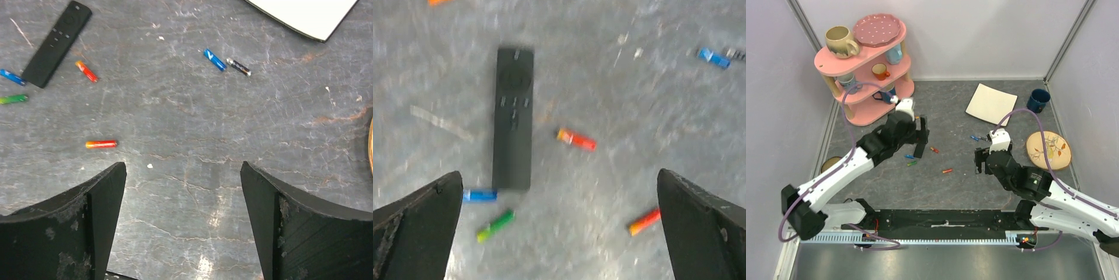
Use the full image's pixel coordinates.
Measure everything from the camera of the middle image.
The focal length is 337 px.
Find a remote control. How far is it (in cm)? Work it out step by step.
Position in the image: (513, 119)
Opposite edges: (511, 188), (515, 46)
Span in the image = √((515 − 511)² + (188 − 46)²) = 142 px
True span ≈ 15.1 cm
Depth = focal length × true span ÷ span in the image = 337 × 15.1 ÷ 142 = 35.8 cm
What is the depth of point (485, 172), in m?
0.34
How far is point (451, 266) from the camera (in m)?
0.33
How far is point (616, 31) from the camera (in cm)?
38.8
